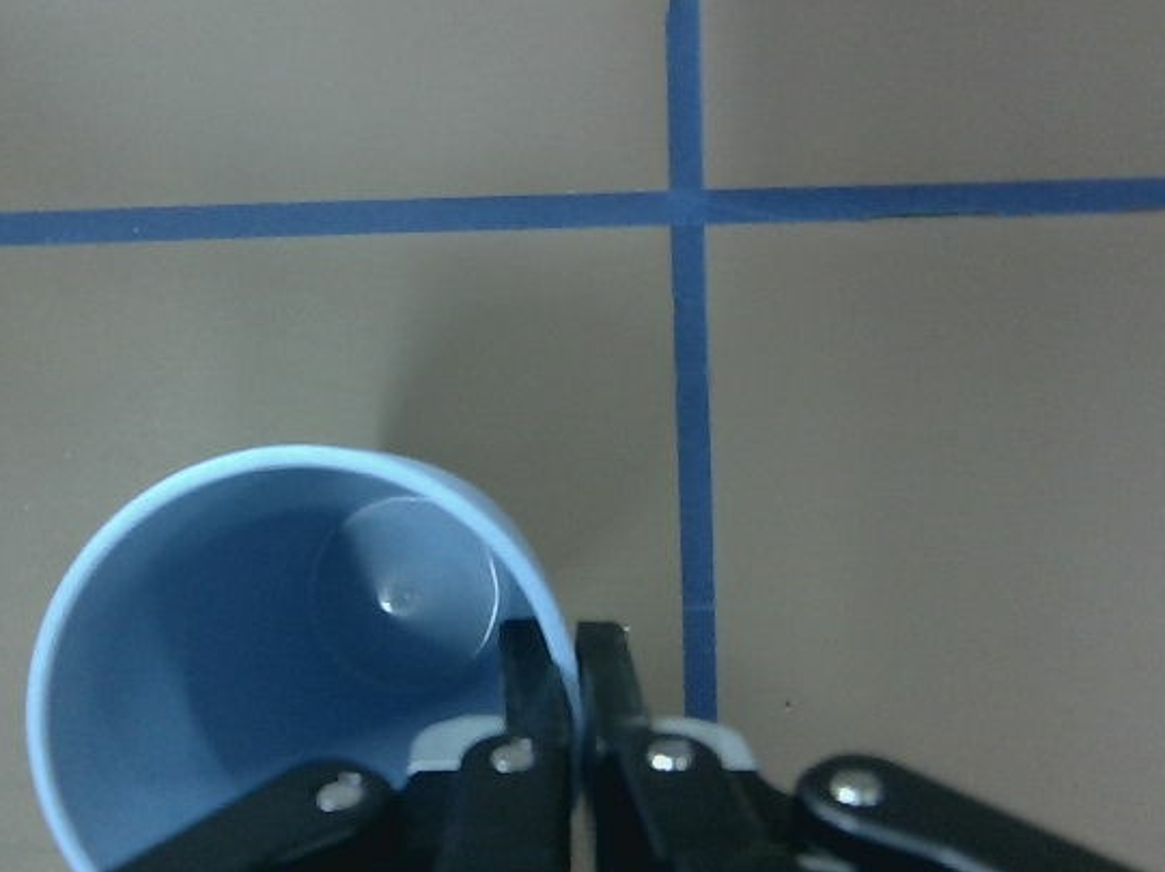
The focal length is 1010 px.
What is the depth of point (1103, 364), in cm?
29.2
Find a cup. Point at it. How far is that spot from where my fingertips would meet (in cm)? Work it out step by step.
Where the fingertips would meet: at (566, 685), depth ≈ 15.9 cm
Cup: at (197, 679), depth ≈ 18.5 cm
Ahead = object depth − fingertip depth = 18.5 − 15.9 = 2.6 cm
Right of the fingertips ≈ -6.6 cm
Down from the fingertips ≈ 0.5 cm
Distance = √(ahead² + right² + down²) = √(2.6² + (-6.6)² + 0.5²) = 7.1 cm
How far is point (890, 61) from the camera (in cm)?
28.7
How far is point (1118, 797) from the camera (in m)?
0.301
